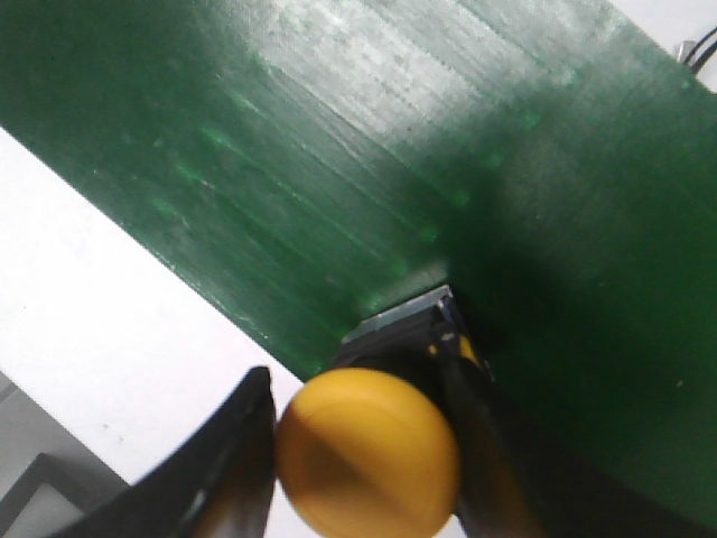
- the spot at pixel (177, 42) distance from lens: 15.6 cm
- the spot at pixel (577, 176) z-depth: 15.0 cm
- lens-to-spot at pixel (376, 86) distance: 15.3 cm
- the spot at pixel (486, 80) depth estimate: 14.8 cm
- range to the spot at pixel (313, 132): 15.8 cm
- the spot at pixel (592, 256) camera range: 15.4 cm
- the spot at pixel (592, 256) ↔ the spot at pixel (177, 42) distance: 13.1 cm
